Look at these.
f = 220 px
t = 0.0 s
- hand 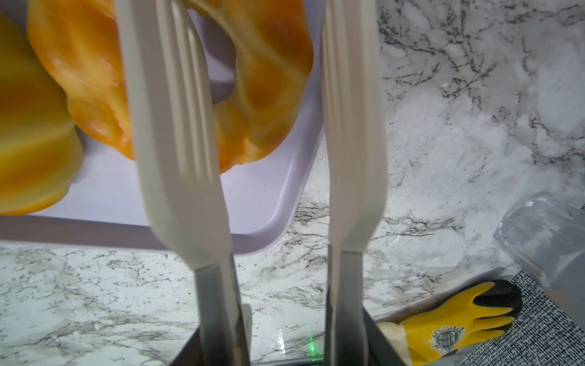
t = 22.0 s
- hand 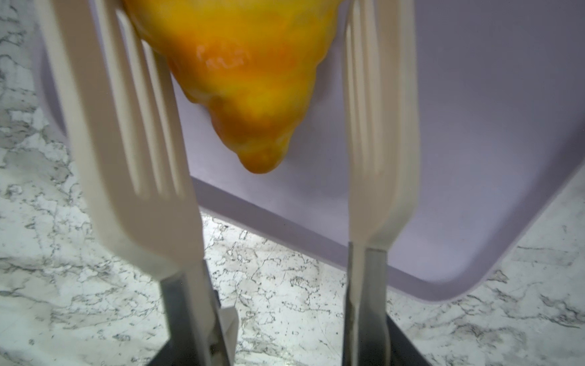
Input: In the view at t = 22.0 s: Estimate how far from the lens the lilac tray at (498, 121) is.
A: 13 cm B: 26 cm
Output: A
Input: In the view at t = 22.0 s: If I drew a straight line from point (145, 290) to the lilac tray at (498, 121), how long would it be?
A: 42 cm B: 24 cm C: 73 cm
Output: B
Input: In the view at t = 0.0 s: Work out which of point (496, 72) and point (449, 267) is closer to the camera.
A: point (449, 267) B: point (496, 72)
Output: B
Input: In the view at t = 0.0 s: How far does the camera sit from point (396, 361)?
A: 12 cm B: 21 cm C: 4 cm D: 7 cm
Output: D
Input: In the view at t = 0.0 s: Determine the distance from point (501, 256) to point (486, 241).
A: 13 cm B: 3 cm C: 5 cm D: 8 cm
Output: C
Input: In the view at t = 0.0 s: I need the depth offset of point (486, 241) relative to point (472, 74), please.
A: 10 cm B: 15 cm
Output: A
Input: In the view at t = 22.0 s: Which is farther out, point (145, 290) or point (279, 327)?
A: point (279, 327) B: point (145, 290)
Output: A
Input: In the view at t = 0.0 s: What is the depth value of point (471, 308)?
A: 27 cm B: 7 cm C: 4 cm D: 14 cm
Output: A
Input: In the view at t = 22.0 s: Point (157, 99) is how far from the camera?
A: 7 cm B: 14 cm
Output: A
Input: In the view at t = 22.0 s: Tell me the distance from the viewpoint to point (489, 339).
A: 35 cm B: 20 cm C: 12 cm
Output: B
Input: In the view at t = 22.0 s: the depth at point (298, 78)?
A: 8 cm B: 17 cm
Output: A
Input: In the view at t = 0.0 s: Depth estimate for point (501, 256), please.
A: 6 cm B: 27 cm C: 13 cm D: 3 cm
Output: B
